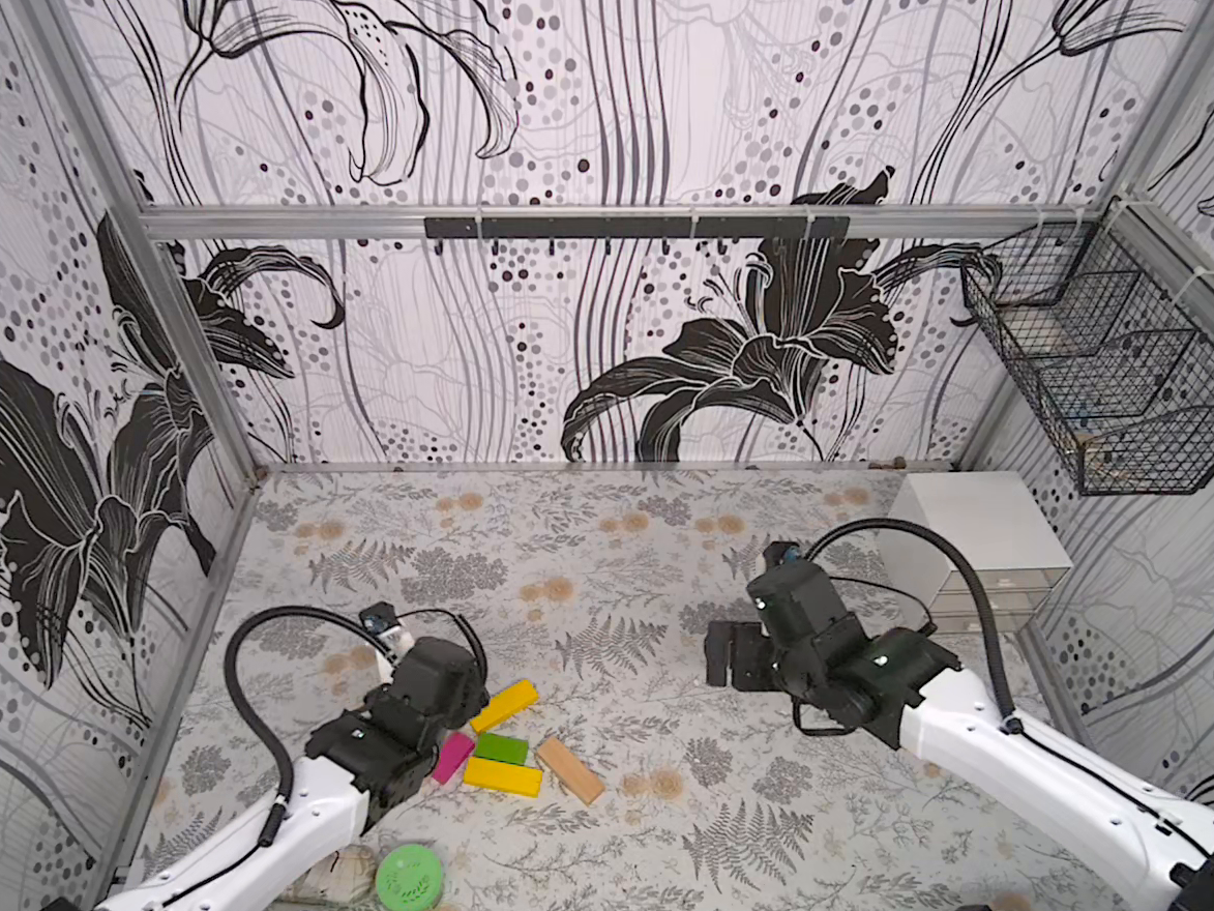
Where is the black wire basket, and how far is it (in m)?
(1126, 358), 0.908 m
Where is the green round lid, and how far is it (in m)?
(409, 879), 0.791 m
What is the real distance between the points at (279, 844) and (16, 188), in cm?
69.8
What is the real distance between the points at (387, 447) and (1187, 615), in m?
1.093
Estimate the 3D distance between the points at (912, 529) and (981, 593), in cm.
8.9
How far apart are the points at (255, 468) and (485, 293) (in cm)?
51.1
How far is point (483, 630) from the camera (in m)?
1.041
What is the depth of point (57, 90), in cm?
79.8
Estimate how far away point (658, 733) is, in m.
0.943
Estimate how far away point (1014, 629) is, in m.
1.039
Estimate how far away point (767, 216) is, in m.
0.930
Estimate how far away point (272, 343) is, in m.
1.089
